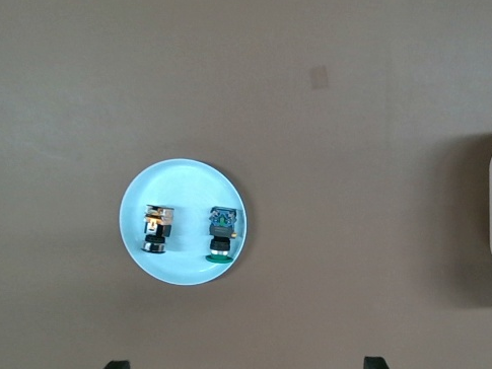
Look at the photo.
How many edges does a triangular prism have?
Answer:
A triangular prism has nine edges.
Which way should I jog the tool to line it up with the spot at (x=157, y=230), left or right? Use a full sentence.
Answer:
Relative to my fingers, the spot at (x=157, y=230) is on my left.
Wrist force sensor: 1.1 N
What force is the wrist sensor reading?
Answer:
1.1 N
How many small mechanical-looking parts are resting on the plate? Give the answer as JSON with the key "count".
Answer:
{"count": 2}
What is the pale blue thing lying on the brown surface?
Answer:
It is a plate.
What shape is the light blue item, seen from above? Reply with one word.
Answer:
Round
